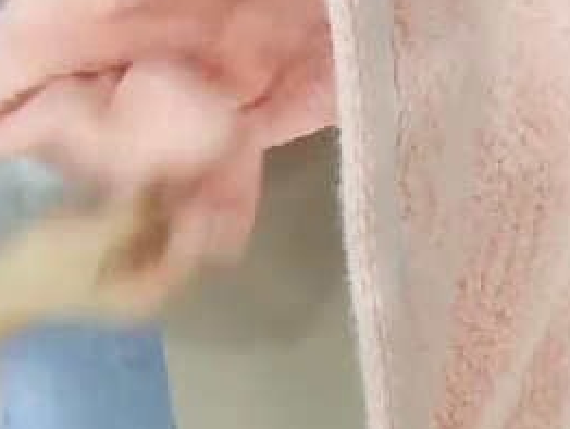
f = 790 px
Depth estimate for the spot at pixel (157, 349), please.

178.2 centimeters.

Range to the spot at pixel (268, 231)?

58.0 centimeters.

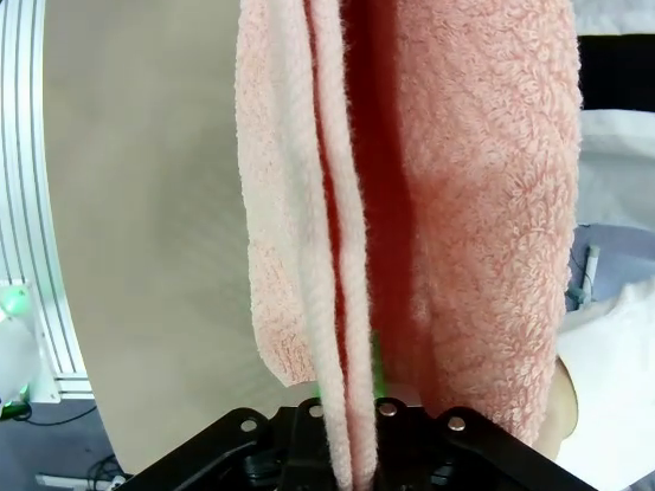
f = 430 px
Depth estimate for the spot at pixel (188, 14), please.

44.1 centimeters.

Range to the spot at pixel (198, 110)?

47.6 centimeters.

